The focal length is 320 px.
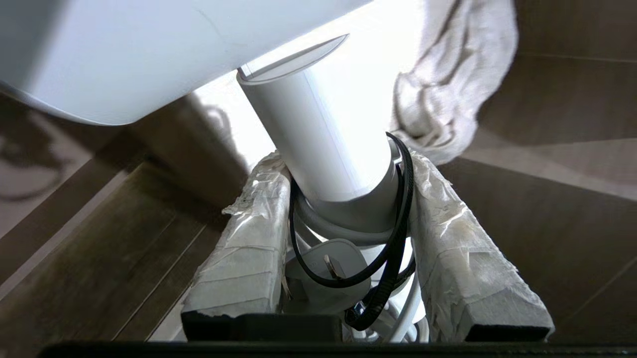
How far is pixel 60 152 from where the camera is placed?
0.58 meters

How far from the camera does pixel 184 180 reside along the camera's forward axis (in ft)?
2.10

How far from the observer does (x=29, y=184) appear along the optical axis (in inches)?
22.07

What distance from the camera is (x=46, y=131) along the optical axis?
0.56 m

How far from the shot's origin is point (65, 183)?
0.59 meters

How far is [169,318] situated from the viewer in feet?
1.72
